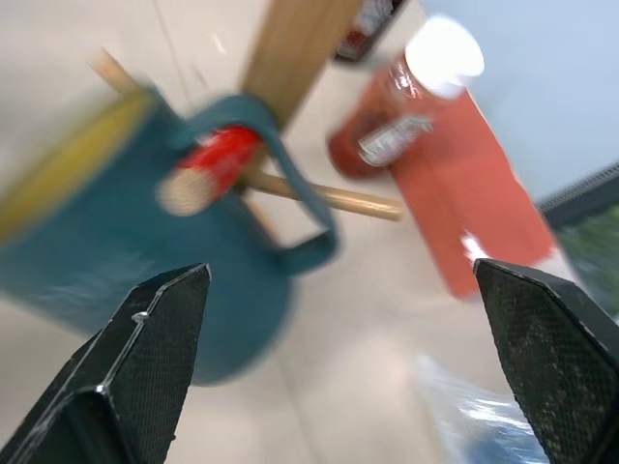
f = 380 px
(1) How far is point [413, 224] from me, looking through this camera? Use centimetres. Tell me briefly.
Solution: Point [413, 224] has a depth from the camera of 37.1 cm.
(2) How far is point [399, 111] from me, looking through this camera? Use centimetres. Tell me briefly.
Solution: Point [399, 111] has a depth from the camera of 28.6 cm.
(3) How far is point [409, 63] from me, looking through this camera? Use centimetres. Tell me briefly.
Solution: Point [409, 63] has a depth from the camera of 25.6 cm.
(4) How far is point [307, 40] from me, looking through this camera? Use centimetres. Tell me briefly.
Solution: Point [307, 40] has a depth from the camera of 11.1 cm.
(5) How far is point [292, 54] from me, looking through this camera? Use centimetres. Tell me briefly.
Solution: Point [292, 54] has a depth from the camera of 11.6 cm.
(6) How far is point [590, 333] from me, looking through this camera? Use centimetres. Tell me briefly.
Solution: Point [590, 333] has a depth from the camera of 6.1 cm.
